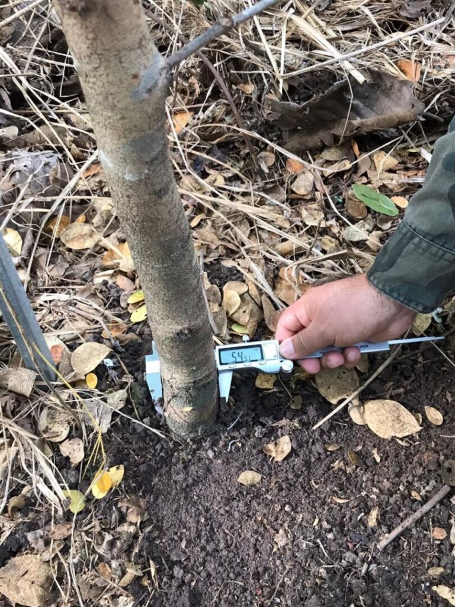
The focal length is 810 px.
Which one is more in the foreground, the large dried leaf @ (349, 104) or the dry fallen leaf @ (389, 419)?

dry fallen leaf

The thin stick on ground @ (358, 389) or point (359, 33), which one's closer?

thin stick on ground @ (358, 389)

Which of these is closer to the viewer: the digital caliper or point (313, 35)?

digital caliper

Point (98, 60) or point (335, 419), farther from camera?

point (335, 419)

